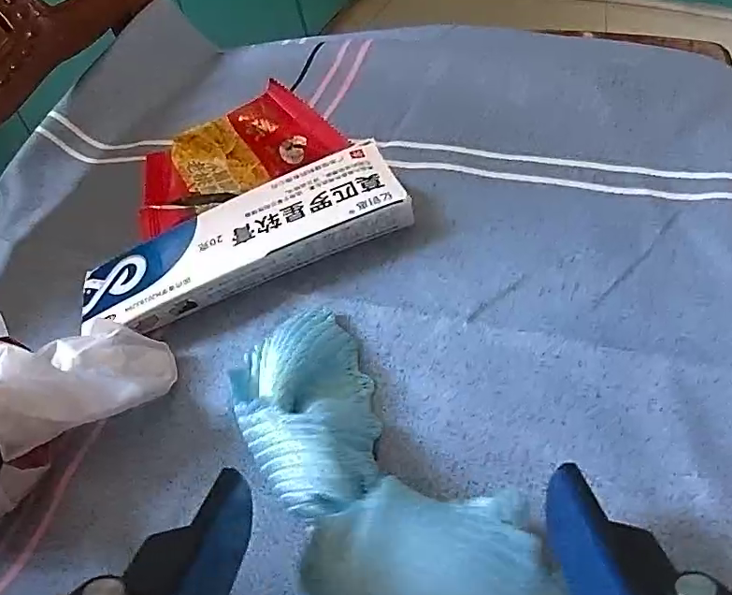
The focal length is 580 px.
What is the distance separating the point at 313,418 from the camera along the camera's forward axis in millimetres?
158

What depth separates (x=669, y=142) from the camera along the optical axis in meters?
0.217

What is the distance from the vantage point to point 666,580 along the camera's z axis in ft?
0.233

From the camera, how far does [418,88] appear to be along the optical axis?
283mm

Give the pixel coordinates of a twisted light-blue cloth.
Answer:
(412, 567)

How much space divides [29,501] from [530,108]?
27.0 cm

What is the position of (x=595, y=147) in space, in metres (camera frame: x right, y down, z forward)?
(0.097, -0.065, 0.226)

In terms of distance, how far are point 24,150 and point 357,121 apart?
231 mm

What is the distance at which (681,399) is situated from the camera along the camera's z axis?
0.479ft

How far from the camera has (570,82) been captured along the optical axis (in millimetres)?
257

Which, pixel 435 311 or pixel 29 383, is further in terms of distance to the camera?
pixel 435 311

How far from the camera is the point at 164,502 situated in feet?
0.550

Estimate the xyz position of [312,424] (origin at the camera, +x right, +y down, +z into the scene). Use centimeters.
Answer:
(-1.5, 3.5, 15.6)

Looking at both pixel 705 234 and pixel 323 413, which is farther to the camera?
pixel 705 234

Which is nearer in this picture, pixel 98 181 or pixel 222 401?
pixel 222 401

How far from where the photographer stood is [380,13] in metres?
1.407

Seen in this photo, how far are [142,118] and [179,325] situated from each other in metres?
0.206

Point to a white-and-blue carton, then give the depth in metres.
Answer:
(249,249), 0.204 metres

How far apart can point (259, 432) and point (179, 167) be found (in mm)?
138
